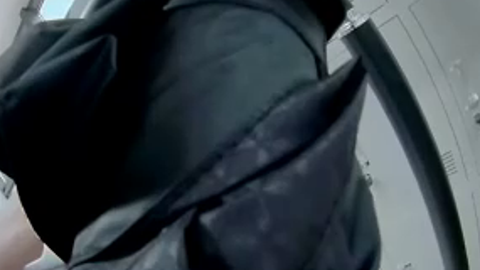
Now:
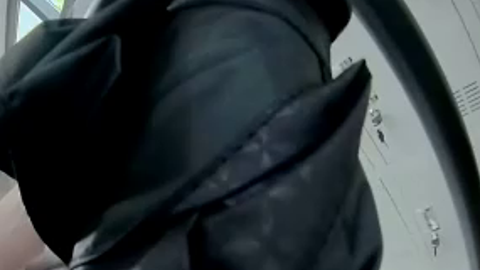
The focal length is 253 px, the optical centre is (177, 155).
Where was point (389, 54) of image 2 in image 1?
[395, 122]
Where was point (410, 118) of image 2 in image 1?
[395, 182]
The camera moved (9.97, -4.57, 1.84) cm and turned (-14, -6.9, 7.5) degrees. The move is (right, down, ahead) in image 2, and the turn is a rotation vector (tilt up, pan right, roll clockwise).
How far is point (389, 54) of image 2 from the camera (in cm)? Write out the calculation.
Same point in image 1: (395, 122)
Lens distortion: too large to triangulate
Depth ≈ 20.2 cm
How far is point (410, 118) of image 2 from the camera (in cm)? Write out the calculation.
Same point in image 1: (395, 182)
Lens distortion: too large to triangulate
Depth ≈ 39.5 cm
